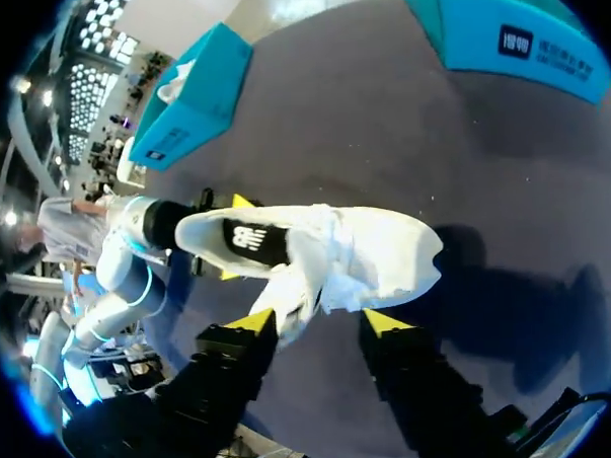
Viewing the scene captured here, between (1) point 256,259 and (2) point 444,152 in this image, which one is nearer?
(2) point 444,152

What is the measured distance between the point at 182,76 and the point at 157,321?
2.410ft

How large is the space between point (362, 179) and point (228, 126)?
0.312 m

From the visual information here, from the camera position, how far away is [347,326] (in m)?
0.233

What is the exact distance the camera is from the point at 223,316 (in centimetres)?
34.3

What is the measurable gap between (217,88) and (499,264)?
54.4 cm

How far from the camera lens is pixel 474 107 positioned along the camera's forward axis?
0.558ft

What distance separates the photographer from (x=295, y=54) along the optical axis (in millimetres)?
330

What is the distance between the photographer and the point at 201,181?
0.419 meters

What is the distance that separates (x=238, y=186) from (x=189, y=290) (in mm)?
255

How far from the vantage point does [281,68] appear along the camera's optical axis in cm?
34.3

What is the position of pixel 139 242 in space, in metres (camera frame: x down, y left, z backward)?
(0.024, 0.309, -0.306)

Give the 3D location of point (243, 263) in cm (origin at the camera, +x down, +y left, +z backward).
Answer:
(4.5, 8.0, -26.6)

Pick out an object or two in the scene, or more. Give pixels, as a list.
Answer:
- shoe [324,250]

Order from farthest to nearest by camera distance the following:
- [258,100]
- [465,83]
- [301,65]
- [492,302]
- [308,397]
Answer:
[258,100] → [301,65] → [308,397] → [465,83] → [492,302]

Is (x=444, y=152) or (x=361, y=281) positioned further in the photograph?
(x=444, y=152)

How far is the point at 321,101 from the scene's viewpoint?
283mm

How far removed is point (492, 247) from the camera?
0.159m
